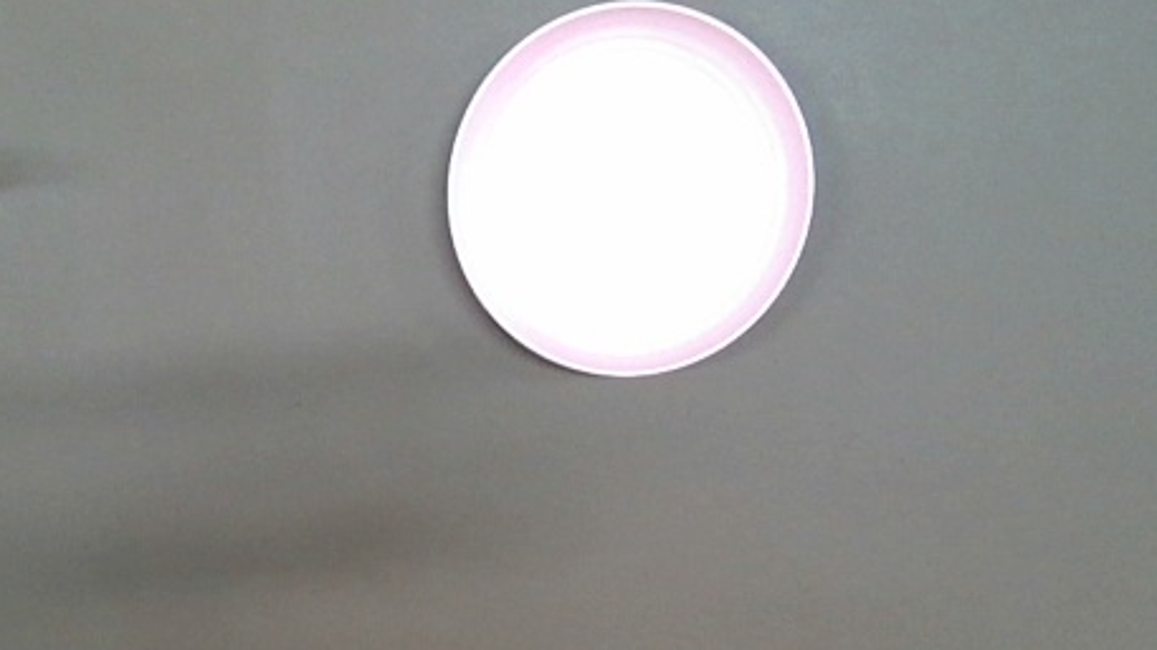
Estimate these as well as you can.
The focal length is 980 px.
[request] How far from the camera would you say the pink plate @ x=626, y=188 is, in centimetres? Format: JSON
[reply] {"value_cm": 54.0}
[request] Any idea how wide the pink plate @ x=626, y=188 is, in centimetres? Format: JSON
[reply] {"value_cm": 19.9}
